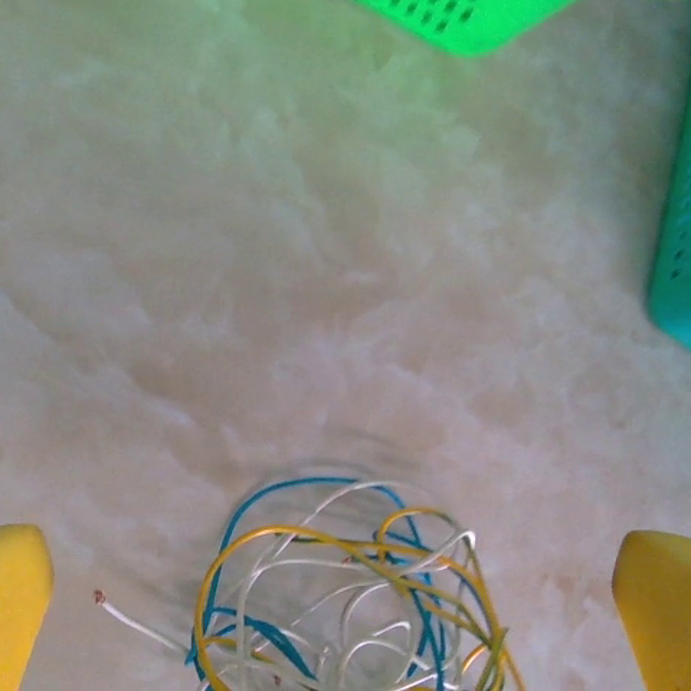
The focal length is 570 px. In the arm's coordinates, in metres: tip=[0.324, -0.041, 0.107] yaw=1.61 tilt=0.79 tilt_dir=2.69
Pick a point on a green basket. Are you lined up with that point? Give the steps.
Green basket: pixel (467, 28)
Spot straight below the gripper: (202, 520)
Error right in the image ≈ 0.088 m
Error up in the image ≈ 0.189 m
Image right, in the arm's axes = (cos(yaw), sin(yaw)) = (cos(1.61), sin(1.61)) = (-0.039, 0.999)
Image up, in the arm's axes = (-sin(yaw), cos(yaw)) = (-0.999, -0.039)
Move = error right × image right + error up × image up = 0.088 × (-0.039, 0.999) + 0.189 × (-0.999, -0.039) = (-0.192, 0.081) m
New position = tip + move = (0.324, -0.041) + (-0.192, 0.081) = (0.132, 0.040) m
Length of the move = √((-0.192)² + 0.081²) = 0.208 m
Lined up (within 0.02 m)? 0.208 ≥ 0.02, so no
